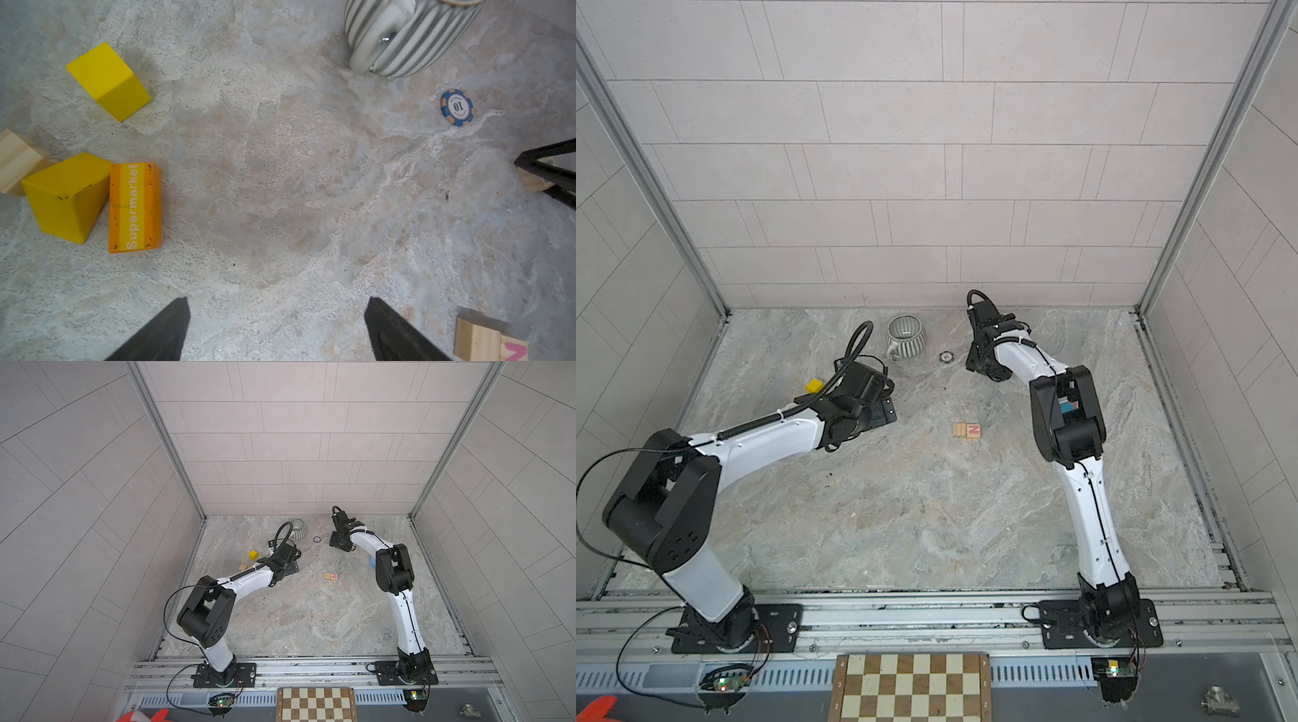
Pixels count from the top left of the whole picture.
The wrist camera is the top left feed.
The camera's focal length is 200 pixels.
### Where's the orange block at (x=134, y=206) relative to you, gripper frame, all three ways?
Left: 9.9 centimetres, up: 1.6 centimetres, forward: 6.2 centimetres

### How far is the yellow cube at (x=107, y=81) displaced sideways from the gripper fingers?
Left: 11.5 centimetres

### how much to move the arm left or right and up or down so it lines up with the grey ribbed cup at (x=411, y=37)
Right: 10.1 centimetres, up: 11.7 centimetres

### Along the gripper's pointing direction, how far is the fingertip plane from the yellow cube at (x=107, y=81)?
Approx. 9.4 centimetres

